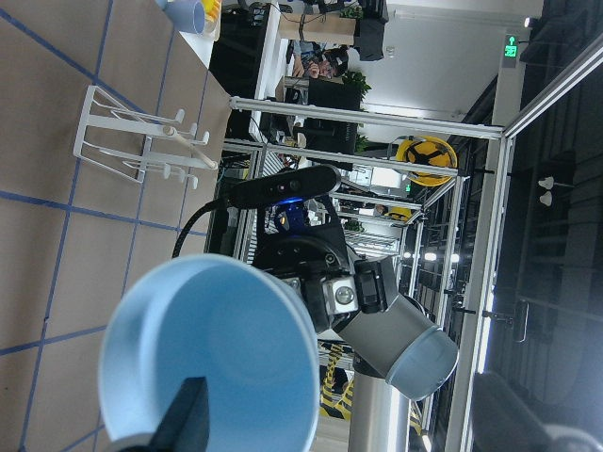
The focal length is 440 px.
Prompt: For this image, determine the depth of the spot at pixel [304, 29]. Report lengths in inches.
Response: 89.4 inches

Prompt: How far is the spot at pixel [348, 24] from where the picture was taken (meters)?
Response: 2.231 meters

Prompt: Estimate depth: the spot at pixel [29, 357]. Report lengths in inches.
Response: 28.9 inches

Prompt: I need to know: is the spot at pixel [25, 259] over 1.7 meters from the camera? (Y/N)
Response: N

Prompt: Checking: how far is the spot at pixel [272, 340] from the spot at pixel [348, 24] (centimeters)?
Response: 231.2 centimeters

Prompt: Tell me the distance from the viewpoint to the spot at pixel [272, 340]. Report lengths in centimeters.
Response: 20.6 centimeters

